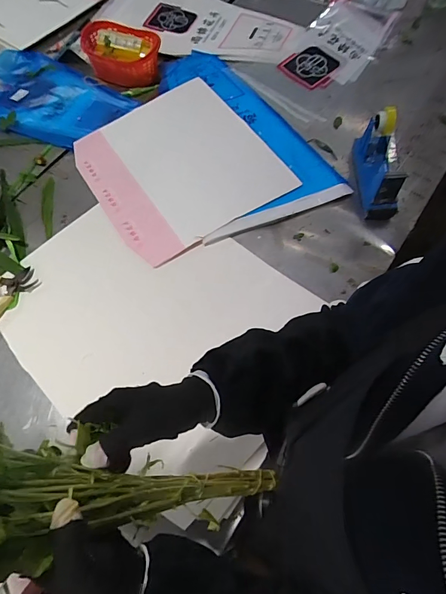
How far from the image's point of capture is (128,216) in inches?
32.88

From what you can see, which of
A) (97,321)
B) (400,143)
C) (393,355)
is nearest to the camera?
(393,355)

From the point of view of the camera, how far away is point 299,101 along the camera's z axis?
3.321 ft

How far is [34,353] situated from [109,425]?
44.8 centimetres

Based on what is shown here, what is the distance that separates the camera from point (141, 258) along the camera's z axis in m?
0.787

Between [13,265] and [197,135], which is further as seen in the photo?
[197,135]

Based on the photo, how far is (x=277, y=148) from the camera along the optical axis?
0.906 meters

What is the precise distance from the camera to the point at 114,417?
0.352 m

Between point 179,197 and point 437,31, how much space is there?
97.2 cm

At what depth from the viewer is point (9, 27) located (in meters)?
1.334

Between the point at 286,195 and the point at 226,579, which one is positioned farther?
the point at 286,195

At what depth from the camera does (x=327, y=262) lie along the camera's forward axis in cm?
79.9

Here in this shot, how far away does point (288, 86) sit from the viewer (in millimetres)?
1030

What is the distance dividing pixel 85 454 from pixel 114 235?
0.569 m

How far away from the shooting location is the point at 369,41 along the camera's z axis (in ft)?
3.626

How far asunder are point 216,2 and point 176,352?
1.219m

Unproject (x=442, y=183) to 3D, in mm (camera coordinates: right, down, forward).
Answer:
(521, -269, 891)

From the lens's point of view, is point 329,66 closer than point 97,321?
No

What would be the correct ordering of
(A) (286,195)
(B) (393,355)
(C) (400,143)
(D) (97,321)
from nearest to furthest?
(B) (393,355), (D) (97,321), (A) (286,195), (C) (400,143)

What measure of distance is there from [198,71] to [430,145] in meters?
0.651

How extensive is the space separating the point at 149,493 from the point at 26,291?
1.855 ft

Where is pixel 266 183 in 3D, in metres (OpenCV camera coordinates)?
(0.116, -0.305, 1.005)

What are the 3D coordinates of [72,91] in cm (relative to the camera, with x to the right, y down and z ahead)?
(-41.6, -56.9, 104.1)
